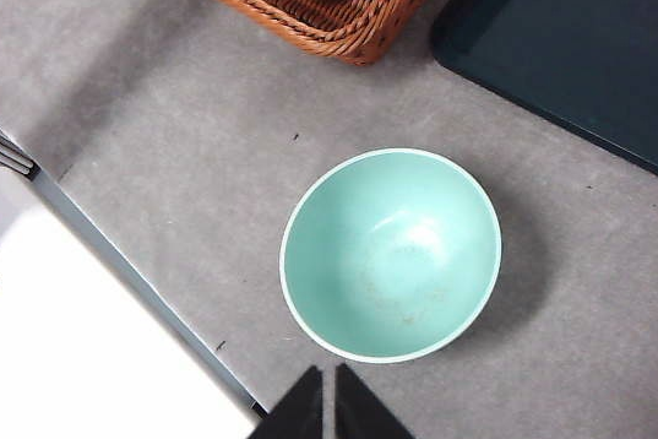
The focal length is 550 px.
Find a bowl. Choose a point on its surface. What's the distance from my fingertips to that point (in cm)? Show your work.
Where the fingertips would meet: pixel (330, 383), depth ≈ 12.3 cm
Bowl: pixel (392, 254), depth ≈ 34.3 cm
Ahead = object depth − fingertip depth = 34.3 − 12.3 = 22.0 cm
Right of the fingertips ≈ 4.1 cm
Down from the fingertips ≈ -2.8 cm
Distance = √(ahead² + right² + down²) = √(22.0² + 4.1² + (-2.8)²) = 22.6 cm
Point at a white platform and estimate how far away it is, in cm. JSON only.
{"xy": [59, 364], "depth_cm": 40.7}
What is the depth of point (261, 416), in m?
0.352
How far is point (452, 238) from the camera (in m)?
0.326
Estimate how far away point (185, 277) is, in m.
0.396
